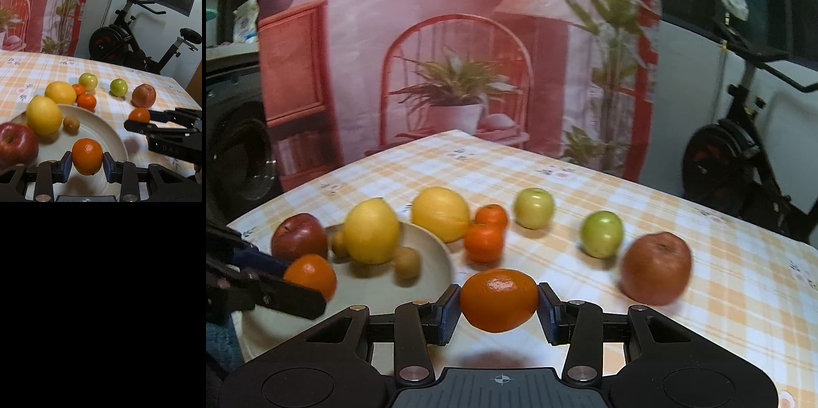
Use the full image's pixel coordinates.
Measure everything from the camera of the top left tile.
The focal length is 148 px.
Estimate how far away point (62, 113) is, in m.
0.264
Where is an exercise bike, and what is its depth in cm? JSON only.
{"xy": [129, 45], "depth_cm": 128.4}
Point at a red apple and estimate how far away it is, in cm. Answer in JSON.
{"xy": [15, 142], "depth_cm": 15.3}
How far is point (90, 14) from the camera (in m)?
1.310
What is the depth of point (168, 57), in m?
1.028
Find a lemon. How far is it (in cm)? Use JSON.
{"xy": [43, 115], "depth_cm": 20.4}
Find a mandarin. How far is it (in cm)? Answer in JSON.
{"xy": [87, 156], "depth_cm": 13.8}
